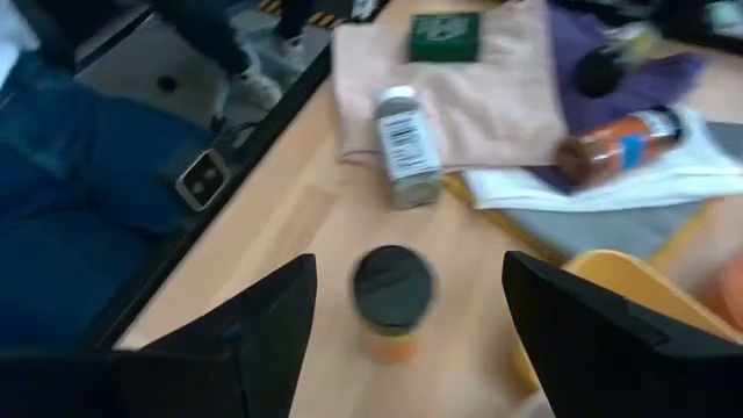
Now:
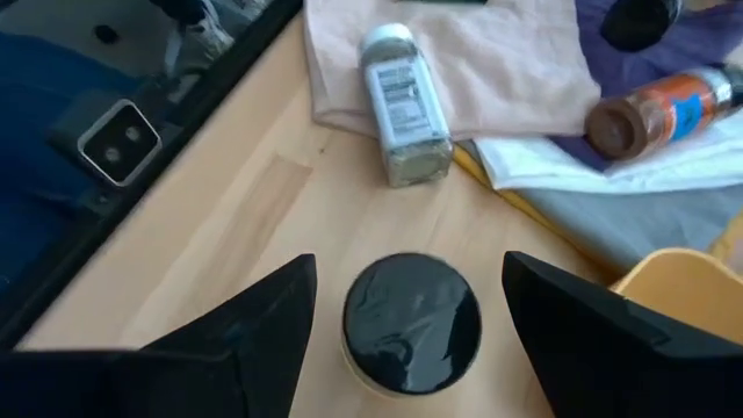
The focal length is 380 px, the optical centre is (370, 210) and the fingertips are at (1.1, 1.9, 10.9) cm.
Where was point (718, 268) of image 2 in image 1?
[639, 266]
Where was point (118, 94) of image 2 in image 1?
[203, 146]
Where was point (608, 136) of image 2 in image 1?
[571, 166]
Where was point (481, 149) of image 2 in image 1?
[467, 178]
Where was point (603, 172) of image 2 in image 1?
[568, 194]
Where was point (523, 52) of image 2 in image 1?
[505, 101]
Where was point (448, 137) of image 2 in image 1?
[440, 170]
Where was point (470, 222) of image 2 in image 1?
[460, 236]
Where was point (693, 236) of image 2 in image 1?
[640, 244]
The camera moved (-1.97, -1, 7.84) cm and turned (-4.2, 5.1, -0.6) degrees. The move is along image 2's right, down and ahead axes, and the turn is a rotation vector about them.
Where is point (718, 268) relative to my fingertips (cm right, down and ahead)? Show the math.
Same point in image 1: (639, 266)
Lens distortion: small
Corrected for the turn = (639, 266) rotated by (4.2, -5.1, 0.6) degrees = (589, 238)
Parallax in x = 589 − 718 = -129 px
Pixels from centre = 589 − 370 = 219 px
Depth = (focal length × move right − pixels from centre × move ahead) ÷ parallax = (380 × (-1.97) − 219 × 7.84) ÷ (-129) = (-748.6 − 1716.96) ÷ (-129) = -2465.56 ÷ (-129) = 19.1 cm
Right of the camera ≈ 17.7 cm
Down from the camera ≈ 3.0 cm
From the fingertips = (right, down, depth) − fingertips = (17.7, 3.0, 19.1) − (1.1, 1.9, 10.9) = (16.6, 1.1, 8.2) cm
Between the fingers? no
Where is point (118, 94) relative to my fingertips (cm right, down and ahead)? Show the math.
Same point in image 1: (203, 146)
Lens distortion: small
Corrected for the turn = (203, 146) rotated by (4.2, -5.1, 0.6) degrees = (159, 111)
Parallax in x = 159 − 118 = 41 px
Pixels from centre = 159 − 370 = -211 px
Depth = (focal length × move right − pixels from centre × move ahead) ÷ parallax = (380 × (-1.97) − (-211) × 7.84) ÷ 41 = (-748.6 − (-1654.24)) ÷ 41 = 905.64 ÷ 41 = 22.1 cm
Right of the camera = (x − centre x) × depth ÷ focal length = (118 − 370) × 22.1 ÷ 380 = -14.7 cm
Down from the camera = (y − centre y) × depth ÷ focal length = (94 − 210) × 22.1 ÷ 380 = -6.7 cm
From the fingertips = (right, down, depth) − fingertips = (-14.7, -6.7, 22.1) − (1.1, 1.9, 10.9) = (-15.8, -8.6, 11.2) cm
Between the fingers? no
